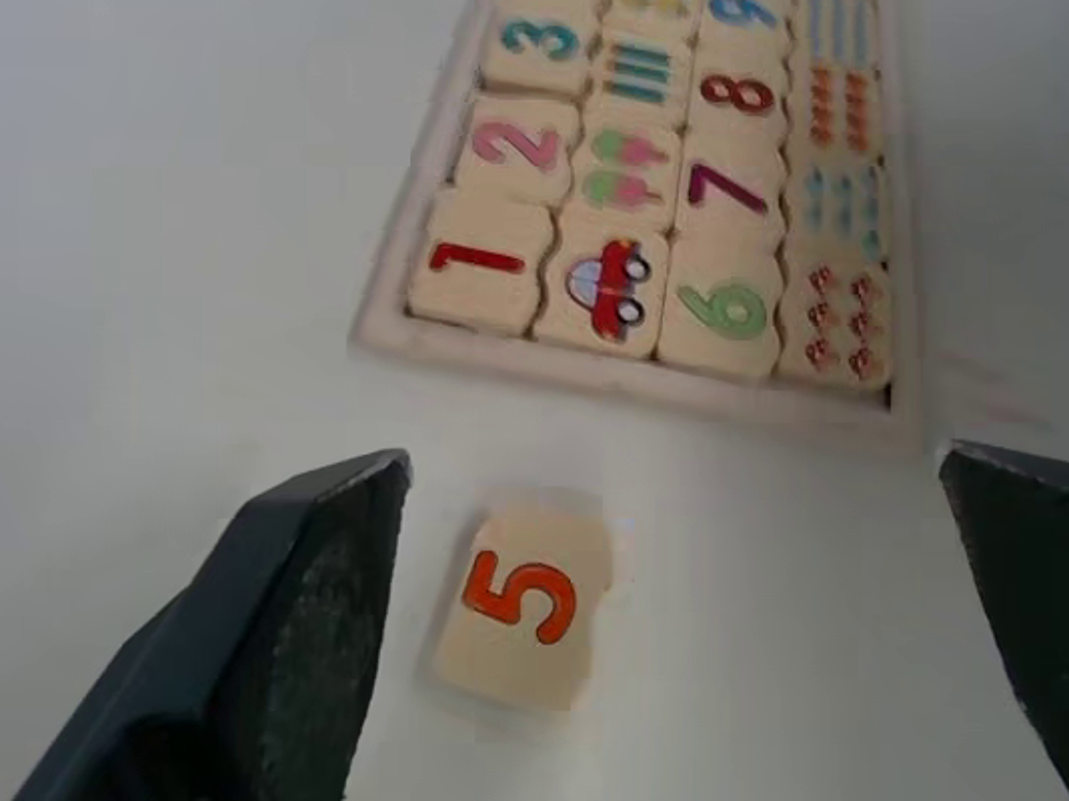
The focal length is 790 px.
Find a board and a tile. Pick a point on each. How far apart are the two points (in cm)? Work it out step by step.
Board: pixel (623, 373), depth ≈ 17.5 cm
Tile: pixel (529, 603), depth ≈ 15.0 cm
Gap in the image plane ≈ 4.8 cm
Depth gap = 17.5 − 15.0 = 2.5 cm
Total distance = √(gap in the image plane² + depth gap²) = √(4.8² + 2.5²) = 5.4 cm
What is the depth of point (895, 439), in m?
0.181
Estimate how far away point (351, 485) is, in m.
0.082
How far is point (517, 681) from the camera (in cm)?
14.4
